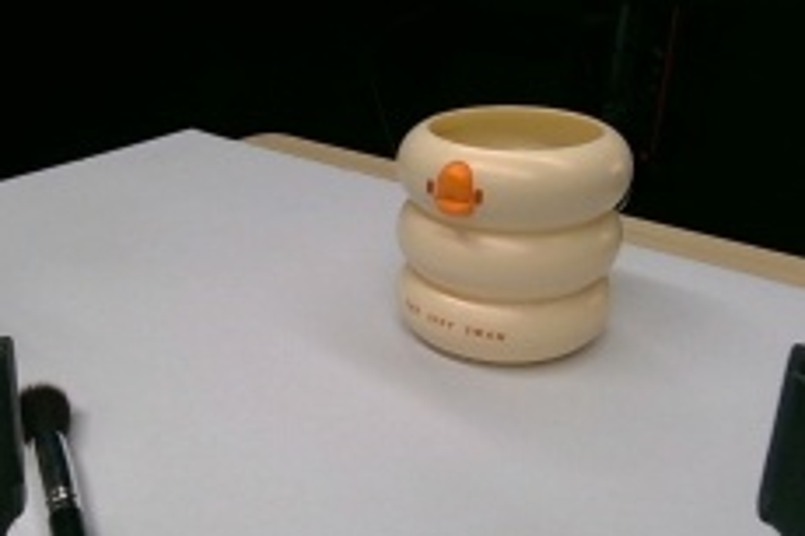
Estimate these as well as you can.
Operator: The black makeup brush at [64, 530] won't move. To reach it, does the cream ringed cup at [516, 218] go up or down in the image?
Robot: down
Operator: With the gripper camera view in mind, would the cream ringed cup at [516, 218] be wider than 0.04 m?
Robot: Yes
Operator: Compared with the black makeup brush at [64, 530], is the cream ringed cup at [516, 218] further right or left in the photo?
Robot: right
